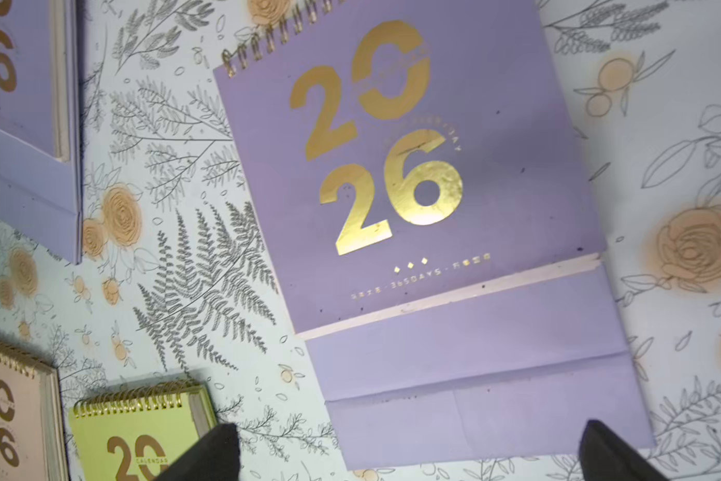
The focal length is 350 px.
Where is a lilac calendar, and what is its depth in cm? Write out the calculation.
Pixel: (413, 199)
Edges: (273, 265), (584, 170)
Span in the image = sqrt((584 - 273)^2 + (265 - 170)^2) = 325 px
Actual span ≈ 16.2 cm
Distance from the camera = focal length * actual span / span in the image = 350 * 16.2 / 325 = 17.4 cm
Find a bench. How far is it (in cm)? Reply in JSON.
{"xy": [708, 10], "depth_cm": 11.9}
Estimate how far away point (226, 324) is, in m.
0.220
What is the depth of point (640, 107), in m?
0.129
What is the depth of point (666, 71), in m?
0.125
